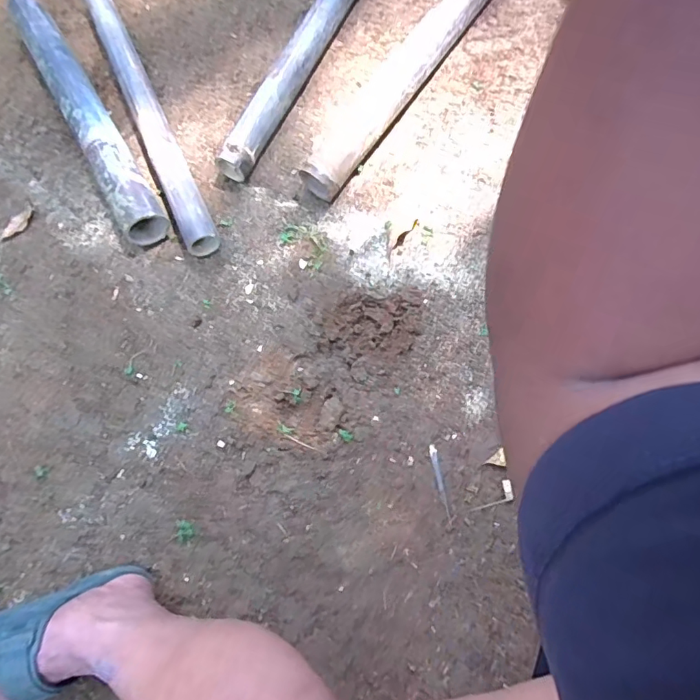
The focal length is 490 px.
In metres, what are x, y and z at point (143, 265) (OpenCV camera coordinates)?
(-0.348, -0.142, 0.837)

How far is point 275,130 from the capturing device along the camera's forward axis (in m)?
0.870

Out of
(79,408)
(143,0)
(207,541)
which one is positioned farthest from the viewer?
(143,0)

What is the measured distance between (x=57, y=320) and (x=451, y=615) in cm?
74.1

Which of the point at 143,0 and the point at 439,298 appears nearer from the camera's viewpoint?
the point at 439,298

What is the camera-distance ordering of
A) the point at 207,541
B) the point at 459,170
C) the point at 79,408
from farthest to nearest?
the point at 459,170 > the point at 79,408 > the point at 207,541

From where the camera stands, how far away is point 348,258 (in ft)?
2.665

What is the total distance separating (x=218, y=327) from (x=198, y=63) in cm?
55.1

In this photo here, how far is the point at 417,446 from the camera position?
0.716 meters

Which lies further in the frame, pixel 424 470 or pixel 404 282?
pixel 404 282

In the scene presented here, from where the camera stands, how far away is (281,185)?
0.862 m

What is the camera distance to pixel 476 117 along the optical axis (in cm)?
88.0

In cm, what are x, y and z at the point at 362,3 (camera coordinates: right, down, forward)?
(2.6, -69.4, 97.1)

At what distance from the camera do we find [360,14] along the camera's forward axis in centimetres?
96.6

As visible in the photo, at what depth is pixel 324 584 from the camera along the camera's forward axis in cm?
67.3

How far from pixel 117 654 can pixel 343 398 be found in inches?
15.79

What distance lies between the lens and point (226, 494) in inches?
28.04

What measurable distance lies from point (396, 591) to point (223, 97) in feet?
2.931

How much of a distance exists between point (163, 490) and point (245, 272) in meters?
0.358

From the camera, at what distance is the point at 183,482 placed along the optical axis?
72.2 centimetres

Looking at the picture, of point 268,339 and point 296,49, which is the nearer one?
point 268,339

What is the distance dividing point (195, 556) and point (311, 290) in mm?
422

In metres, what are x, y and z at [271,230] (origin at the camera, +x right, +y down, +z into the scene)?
(-0.134, -0.204, 0.839)
